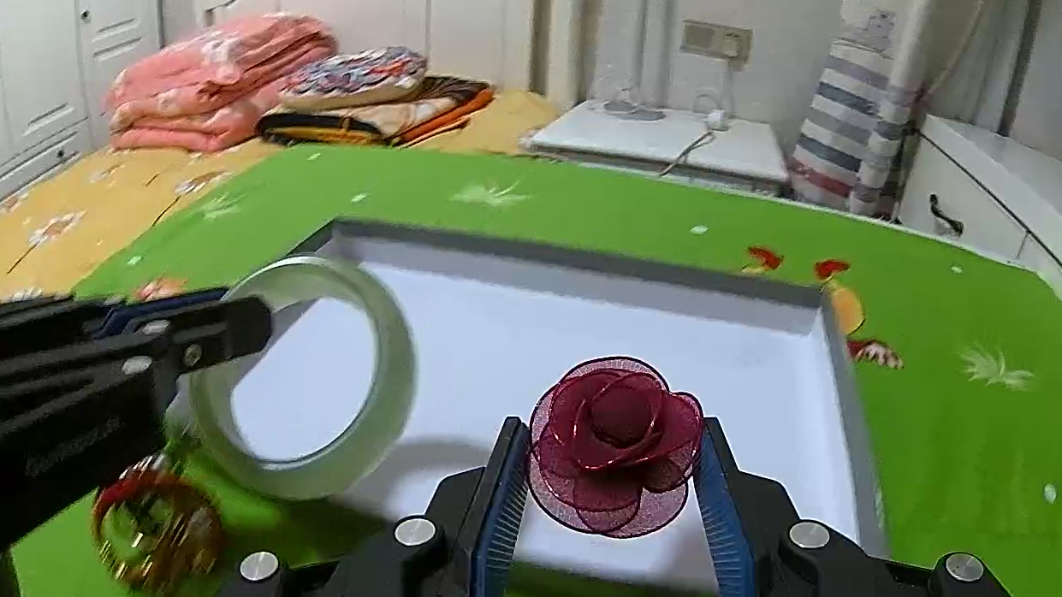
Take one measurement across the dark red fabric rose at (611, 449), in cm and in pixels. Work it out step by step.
True size ≈ 4.1 cm
Endpoints: (596, 533), (629, 357)
Size in pixels = √((629 − 596)² + (533 − 357)²) = 179 px
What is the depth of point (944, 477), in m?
0.198
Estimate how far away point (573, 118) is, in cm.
119.9
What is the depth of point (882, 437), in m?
0.220
